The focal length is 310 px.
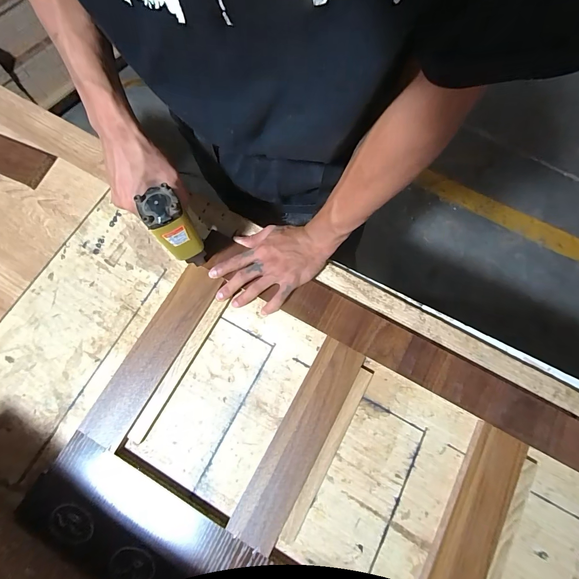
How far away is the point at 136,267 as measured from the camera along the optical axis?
0.485 m

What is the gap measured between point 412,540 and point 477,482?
10.9 centimetres

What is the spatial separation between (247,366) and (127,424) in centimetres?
17.3

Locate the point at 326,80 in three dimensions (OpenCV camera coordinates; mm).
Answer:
(31, -176, 261)

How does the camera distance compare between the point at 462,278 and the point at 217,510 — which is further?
the point at 462,278

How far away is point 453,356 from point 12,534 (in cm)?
59.1

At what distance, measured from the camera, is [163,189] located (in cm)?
34.0

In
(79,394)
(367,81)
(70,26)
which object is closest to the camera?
(367,81)

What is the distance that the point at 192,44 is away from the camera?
0.262m

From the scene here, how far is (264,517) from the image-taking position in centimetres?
38.3

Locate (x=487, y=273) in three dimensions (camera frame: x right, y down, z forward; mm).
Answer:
(877, -72, 1373)

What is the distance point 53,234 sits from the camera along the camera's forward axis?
499 mm

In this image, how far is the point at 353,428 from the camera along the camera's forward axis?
424 mm

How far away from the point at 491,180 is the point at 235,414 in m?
1.628

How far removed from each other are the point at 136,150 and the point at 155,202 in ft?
0.211

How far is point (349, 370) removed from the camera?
42.9 cm

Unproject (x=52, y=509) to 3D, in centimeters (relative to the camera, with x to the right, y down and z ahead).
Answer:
(-29.5, 27.3, 38.5)

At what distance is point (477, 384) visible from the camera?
42.6 cm

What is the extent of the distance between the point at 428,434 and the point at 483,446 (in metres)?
0.068

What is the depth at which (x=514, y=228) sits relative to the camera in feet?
4.653

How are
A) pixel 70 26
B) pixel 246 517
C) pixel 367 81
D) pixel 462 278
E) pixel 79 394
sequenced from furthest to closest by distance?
1. pixel 462 278
2. pixel 79 394
3. pixel 246 517
4. pixel 70 26
5. pixel 367 81

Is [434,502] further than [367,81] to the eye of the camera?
Yes
